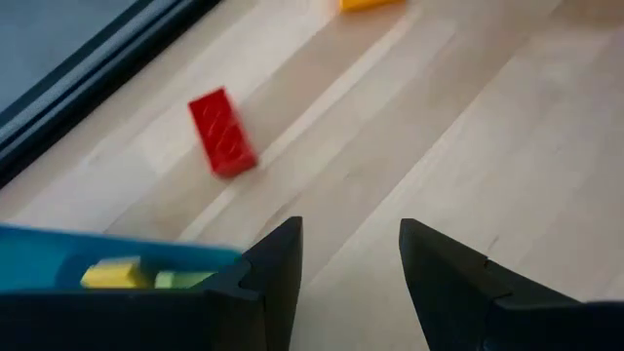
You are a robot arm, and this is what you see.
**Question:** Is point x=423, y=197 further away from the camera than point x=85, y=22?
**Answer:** No

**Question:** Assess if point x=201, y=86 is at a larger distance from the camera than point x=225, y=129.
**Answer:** Yes

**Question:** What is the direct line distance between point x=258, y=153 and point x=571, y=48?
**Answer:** Approx. 26.6 centimetres

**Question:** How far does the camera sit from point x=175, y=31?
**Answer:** Approx. 29.2 centimetres

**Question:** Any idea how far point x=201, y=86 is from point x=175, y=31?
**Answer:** Approx. 6.5 centimetres

